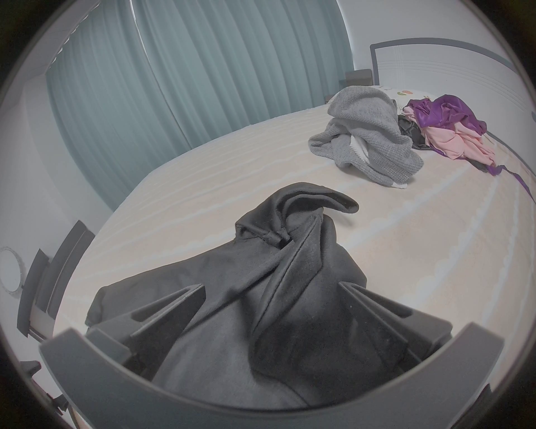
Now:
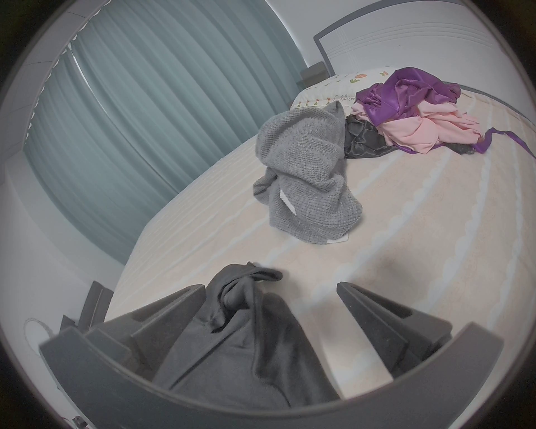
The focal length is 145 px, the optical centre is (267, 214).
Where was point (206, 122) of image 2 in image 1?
[243, 88]
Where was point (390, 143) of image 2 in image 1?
[428, 144]
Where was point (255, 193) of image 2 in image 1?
[312, 145]
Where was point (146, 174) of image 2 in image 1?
[166, 122]
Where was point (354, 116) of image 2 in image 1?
[404, 116]
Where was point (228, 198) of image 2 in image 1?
[272, 149]
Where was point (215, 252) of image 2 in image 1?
[264, 182]
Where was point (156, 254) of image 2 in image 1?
[168, 190]
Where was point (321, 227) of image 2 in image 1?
[396, 166]
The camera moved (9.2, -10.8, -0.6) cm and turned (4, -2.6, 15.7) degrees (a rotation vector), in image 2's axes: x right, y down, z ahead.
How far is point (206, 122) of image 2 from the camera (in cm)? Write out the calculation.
Match in image 1: (243, 88)
Lens distortion: too large to triangulate
Estimated depth ≈ 103.0 cm
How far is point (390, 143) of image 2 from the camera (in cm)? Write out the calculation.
Match in image 1: (428, 144)
Lens distortion: too large to triangulate
Estimated depth ≈ 19.8 cm
